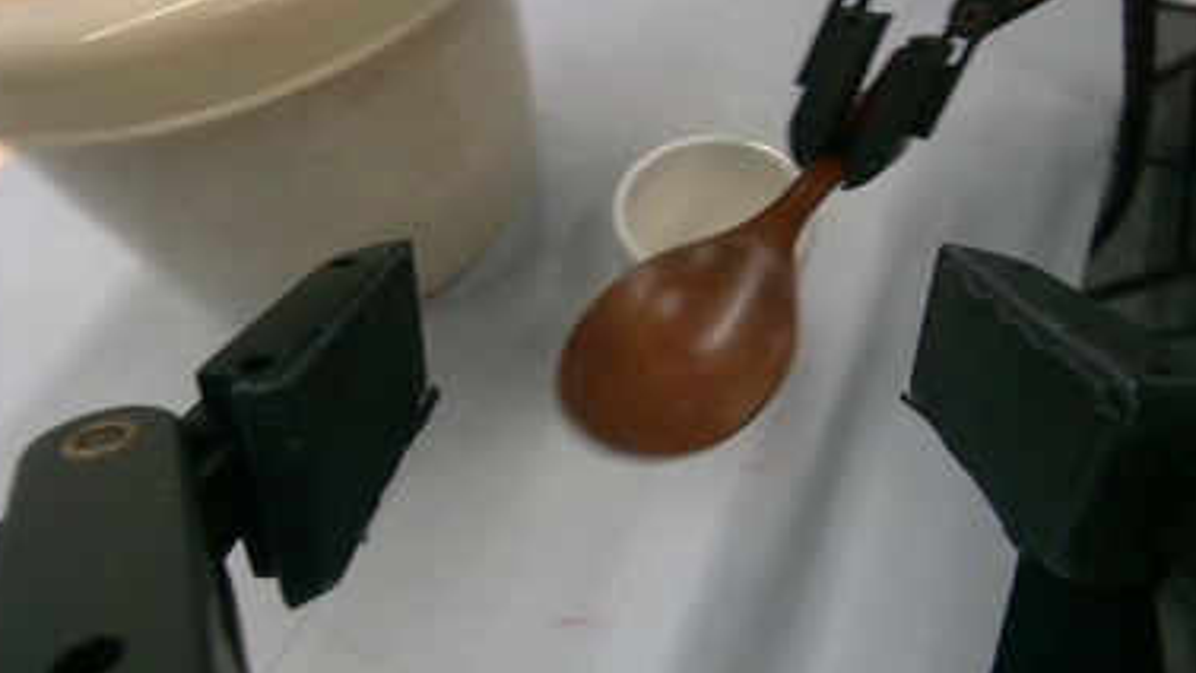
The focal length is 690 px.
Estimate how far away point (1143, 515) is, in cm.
7.5
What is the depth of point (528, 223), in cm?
31.0
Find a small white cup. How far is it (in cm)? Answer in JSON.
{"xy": [712, 179], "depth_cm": 23.9}
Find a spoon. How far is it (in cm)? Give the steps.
Position in the image: (683, 341)
Endpoints: (684, 245), (773, 394)
Span in pixels = √((773 − 684)² + (394 − 245)²) = 174 px
Real span ≈ 3.8 cm
Depth = focal length × real span ÷ span in pixels = 690 × 3.8 ÷ 174 = 15.1 cm
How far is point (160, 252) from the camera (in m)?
0.225
